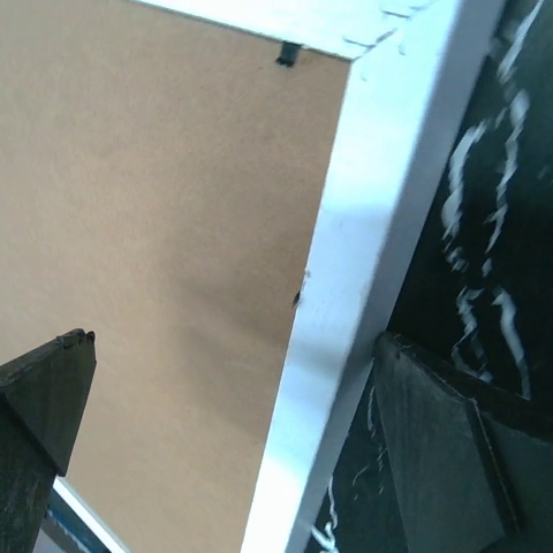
State whether the brown backing board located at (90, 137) appears left or right of the gripper. Answer in a sentence.
The brown backing board is positioned to the gripper's left.
Along the gripper's forward direction, how far do the fingertips have left to the small black clip located at (289, 48)? Use millimetres. Answer in a sentence.
To be level with the small black clip located at (289, 48), the gripper must still advance 46 mm.
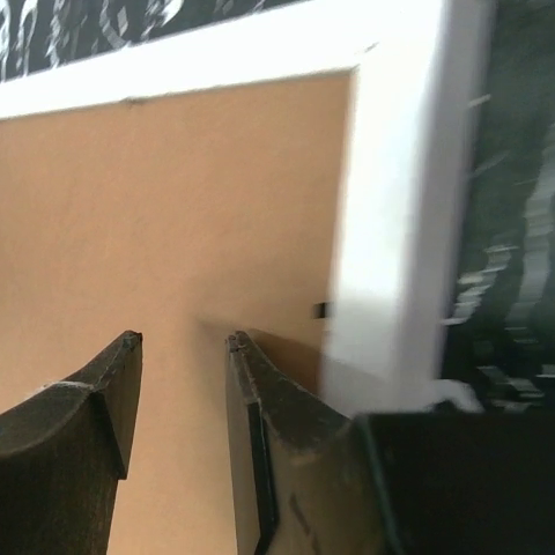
State whether the brown backing board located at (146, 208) appears left or right of the gripper. Answer in a sentence.
The brown backing board is positioned to the gripper's left.
Along the gripper's forward direction, how far do the fingertips have left to the brown backing board? Use millimetres. Answer in a sentence.
To be level with the brown backing board, the gripper must still advance 60 mm.
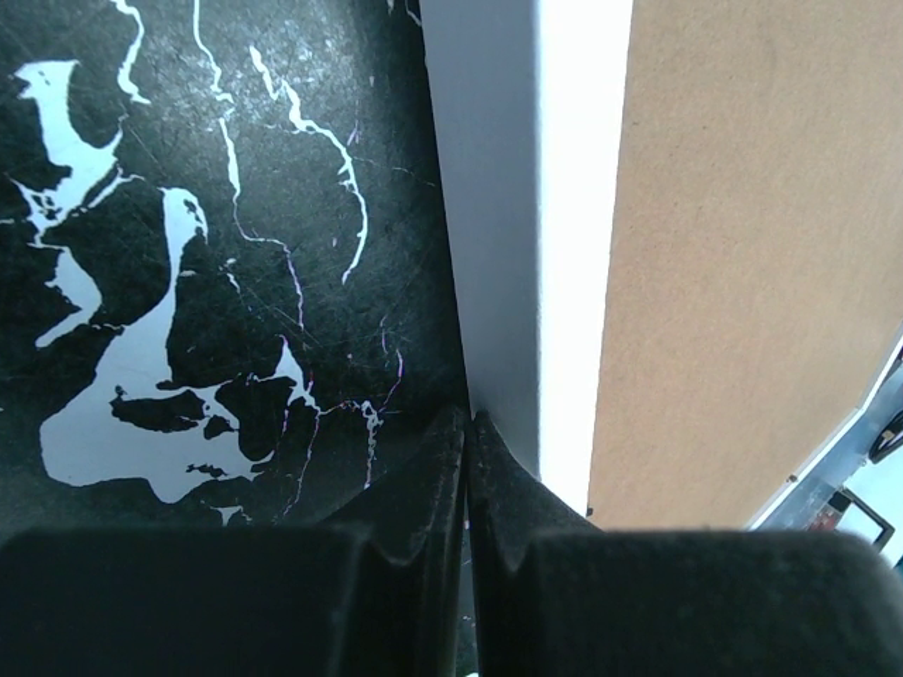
State whether the brown backing board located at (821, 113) appears left or right of the gripper. Answer in a sentence.
The brown backing board is positioned to the gripper's right.
Along the gripper's forward direction, how far do the fingertips have left to the brown backing board? Use millimetres. Answer in a sentence.
To be level with the brown backing board, the gripper must still advance 73 mm.
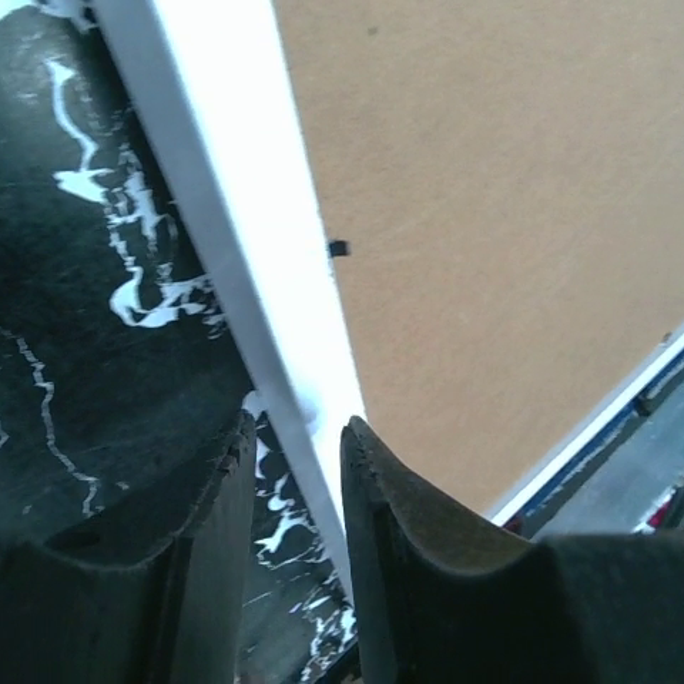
State whether the brown backing board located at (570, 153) appears left or right of the gripper. Answer in a sentence.
The brown backing board is positioned to the gripper's right.
Along the gripper's forward direction, how far do the fingertips have left to the brown backing board? Use millimetres. Answer in a sentence.
To be level with the brown backing board, the gripper must still advance 72 mm.
